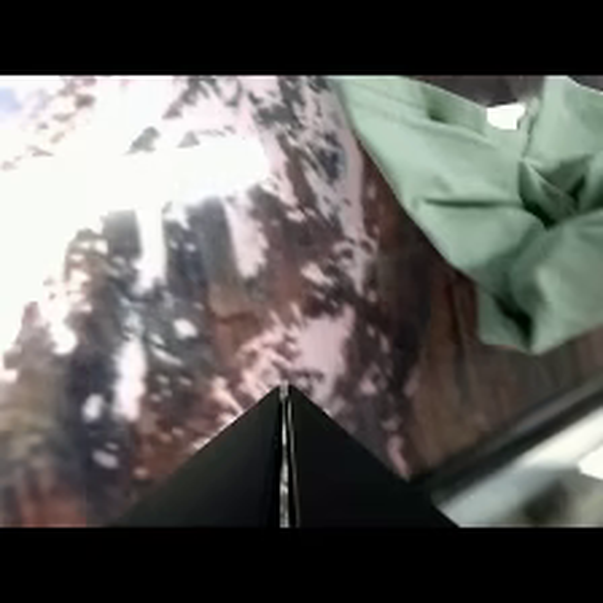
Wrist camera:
The camera's distance to the point at (588, 146) is greater than its distance to the point at (316, 308) by 160 millimetres.
The distance from the camera to the point at (370, 302) is 535 millimetres.
When the point at (265, 257) and the point at (36, 205) are compared by distance to the camera, the closer is the point at (36, 205).
The depth at the point at (189, 200) is 454 millimetres.
In this image, the depth of the point at (329, 321) is roughly 514 millimetres.
distance from the point at (316, 308) to the point at (36, 205) is roughly 218 millimetres
